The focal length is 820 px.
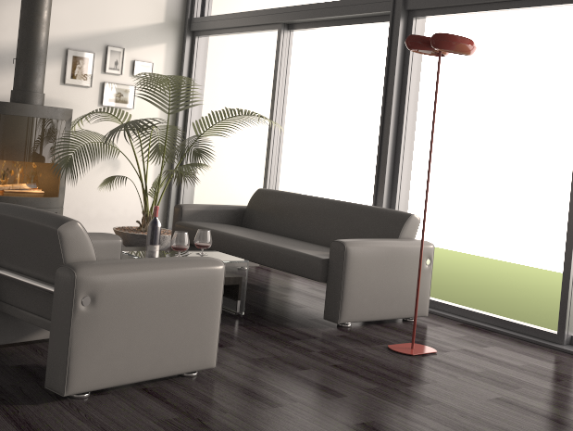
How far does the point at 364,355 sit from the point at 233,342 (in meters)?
0.71

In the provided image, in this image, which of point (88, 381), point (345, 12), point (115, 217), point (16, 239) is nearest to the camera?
point (88, 381)

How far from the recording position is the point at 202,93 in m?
8.89

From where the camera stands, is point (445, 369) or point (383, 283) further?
point (383, 283)

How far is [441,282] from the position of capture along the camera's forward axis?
7.45 m

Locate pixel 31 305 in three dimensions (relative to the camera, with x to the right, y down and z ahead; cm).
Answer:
(-113, 39, 368)

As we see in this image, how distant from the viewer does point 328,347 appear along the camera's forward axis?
183 inches

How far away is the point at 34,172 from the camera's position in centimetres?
760

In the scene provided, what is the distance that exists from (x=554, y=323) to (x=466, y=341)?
1.19m

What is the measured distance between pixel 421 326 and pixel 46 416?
2.89 metres

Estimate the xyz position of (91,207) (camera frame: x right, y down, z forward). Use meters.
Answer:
(-1.99, -0.09, 8.38)

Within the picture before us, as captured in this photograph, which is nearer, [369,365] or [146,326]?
[146,326]

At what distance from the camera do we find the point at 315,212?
20.6 ft

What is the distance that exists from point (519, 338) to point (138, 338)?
2.81m

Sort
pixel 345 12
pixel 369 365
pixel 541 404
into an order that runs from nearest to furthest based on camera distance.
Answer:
pixel 541 404
pixel 369 365
pixel 345 12

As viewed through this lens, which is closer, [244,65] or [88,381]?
[88,381]

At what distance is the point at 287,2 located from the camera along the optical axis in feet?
31.4

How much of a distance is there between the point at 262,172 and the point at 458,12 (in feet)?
13.8

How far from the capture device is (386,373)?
4221mm

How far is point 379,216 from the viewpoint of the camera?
5.78 m

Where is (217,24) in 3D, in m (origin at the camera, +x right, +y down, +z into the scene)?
(-0.71, -1.95, 8.27)

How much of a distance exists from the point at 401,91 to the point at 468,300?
5.75 feet

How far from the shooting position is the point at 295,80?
9779mm
